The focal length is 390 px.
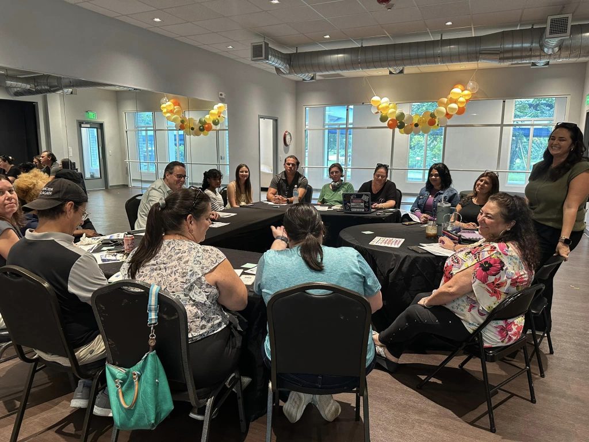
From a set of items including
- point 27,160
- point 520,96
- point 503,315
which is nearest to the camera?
point 503,315

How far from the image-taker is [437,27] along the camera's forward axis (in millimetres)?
6145

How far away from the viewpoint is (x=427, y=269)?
268 cm

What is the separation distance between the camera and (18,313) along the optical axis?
1706 millimetres

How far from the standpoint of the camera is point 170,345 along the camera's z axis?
1518mm

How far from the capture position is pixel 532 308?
2.46 metres

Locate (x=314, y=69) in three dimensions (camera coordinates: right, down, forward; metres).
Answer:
(0.38, -2.80, 7.25)

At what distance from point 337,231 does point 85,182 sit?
358 centimetres

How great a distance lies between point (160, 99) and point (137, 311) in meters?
5.75

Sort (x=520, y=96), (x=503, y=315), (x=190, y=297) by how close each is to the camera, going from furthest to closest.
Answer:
(x=520, y=96) → (x=503, y=315) → (x=190, y=297)

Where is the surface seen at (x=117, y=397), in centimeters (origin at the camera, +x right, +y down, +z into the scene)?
(-67, 67, 148)

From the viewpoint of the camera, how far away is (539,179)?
2.88 metres

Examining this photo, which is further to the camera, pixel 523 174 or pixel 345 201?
pixel 523 174

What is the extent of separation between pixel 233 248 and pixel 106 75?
11.4 feet

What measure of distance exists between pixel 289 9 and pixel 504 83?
5947 mm

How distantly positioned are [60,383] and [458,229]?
3.06 m

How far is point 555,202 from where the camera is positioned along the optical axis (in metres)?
2.73

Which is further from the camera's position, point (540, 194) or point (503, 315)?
point (540, 194)

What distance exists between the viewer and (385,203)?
5.07 metres

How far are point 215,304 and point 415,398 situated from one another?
4.53 ft

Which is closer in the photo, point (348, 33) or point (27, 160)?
point (27, 160)

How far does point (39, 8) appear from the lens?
4.59 metres

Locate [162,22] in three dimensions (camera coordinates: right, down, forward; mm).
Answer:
(-1945, -2929, 5762)
